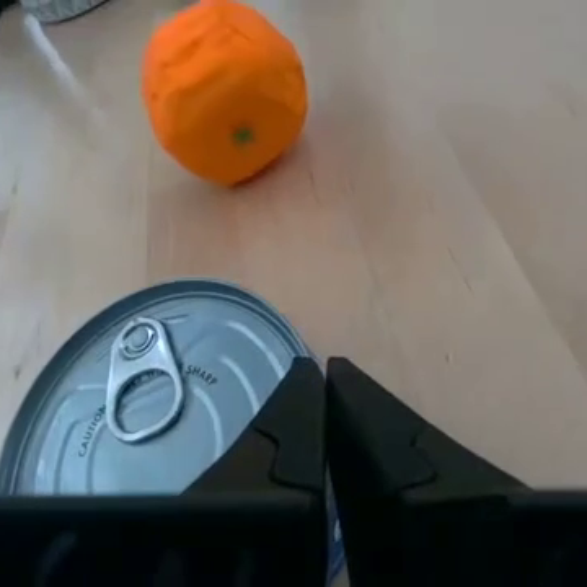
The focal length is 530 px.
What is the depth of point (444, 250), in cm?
19.2
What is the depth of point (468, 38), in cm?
25.6
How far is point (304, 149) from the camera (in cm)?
25.2
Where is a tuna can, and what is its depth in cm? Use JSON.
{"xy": [150, 392], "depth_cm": 13.3}
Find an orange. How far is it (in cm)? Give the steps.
Position in the image: (222, 72)
Edges: (157, 136), (289, 41)
Apparent size = √((289 - 157)² + (136 - 41)²) = 163 px
Actual size ≈ 6.7 cm
Distance from the camera = focal length × actual size / apparent size = 530 × 6.7 / 163 = 21.8 cm
